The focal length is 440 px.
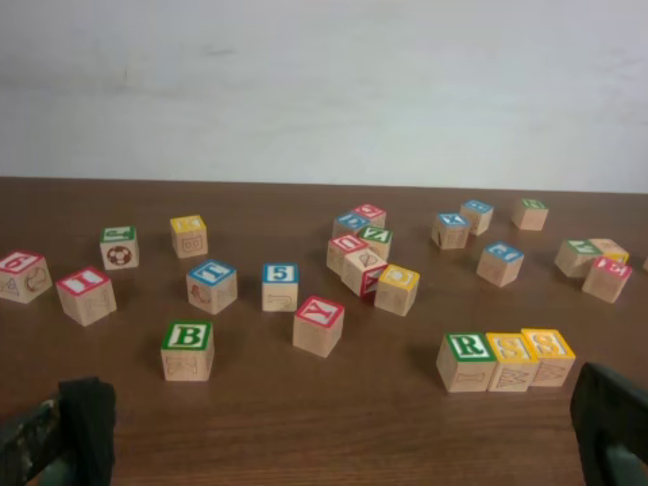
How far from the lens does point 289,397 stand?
30.2cm

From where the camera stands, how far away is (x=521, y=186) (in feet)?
2.19

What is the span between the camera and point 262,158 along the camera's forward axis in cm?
60.2

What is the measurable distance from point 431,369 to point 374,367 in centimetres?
4.4

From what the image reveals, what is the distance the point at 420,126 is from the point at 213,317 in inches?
15.51

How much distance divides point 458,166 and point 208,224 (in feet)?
1.20

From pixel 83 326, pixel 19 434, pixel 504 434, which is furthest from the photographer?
pixel 83 326

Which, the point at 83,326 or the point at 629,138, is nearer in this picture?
the point at 83,326

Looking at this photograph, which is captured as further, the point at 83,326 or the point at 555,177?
the point at 555,177

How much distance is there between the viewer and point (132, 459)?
0.26m

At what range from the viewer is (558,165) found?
65.5cm

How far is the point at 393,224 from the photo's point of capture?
21.10 inches

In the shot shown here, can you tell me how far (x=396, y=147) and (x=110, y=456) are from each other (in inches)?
22.49

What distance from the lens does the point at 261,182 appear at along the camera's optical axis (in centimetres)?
61.8

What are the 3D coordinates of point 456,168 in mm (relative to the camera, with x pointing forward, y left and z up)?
(640, -195, 110)

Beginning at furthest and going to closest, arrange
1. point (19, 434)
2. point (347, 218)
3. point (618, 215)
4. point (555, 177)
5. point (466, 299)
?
1. point (555, 177)
2. point (618, 215)
3. point (347, 218)
4. point (466, 299)
5. point (19, 434)

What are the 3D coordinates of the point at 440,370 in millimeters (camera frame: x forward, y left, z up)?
(328, -88, -96)

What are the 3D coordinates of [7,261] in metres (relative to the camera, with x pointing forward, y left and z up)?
(0.364, 0.263, -0.015)

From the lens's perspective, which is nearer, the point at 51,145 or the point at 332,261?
the point at 332,261

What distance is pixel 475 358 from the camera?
30.5 centimetres

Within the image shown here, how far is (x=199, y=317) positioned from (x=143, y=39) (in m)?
0.35

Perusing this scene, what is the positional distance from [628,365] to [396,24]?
17.34 inches

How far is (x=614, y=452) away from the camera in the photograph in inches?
3.11
